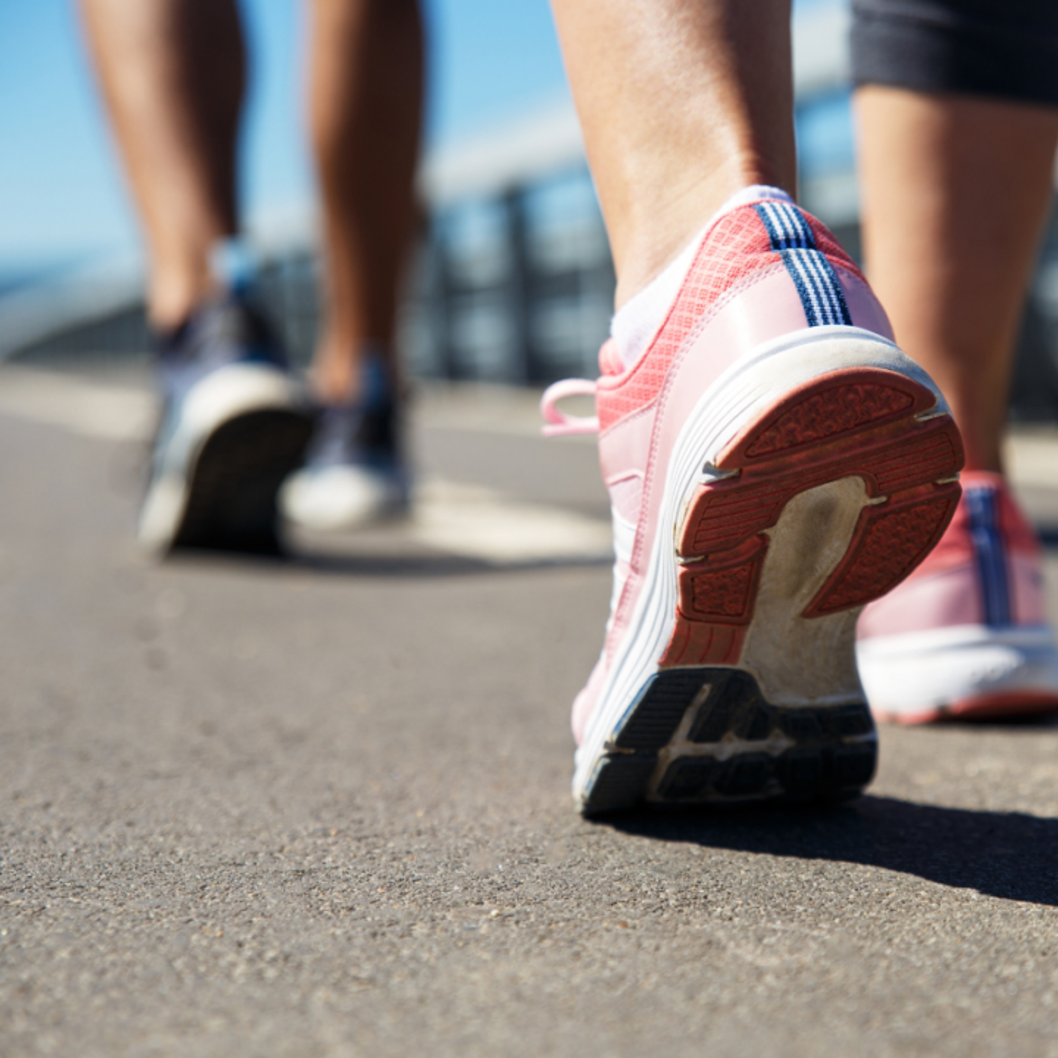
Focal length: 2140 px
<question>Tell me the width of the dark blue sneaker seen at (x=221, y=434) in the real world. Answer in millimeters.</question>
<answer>87 mm.</answer>
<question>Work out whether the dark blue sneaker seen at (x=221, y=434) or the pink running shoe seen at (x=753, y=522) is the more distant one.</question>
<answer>The dark blue sneaker.</answer>
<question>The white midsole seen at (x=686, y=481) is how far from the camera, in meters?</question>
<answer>0.650 m.</answer>
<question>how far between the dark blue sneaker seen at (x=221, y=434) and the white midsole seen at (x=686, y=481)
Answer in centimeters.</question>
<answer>62.4 cm.</answer>
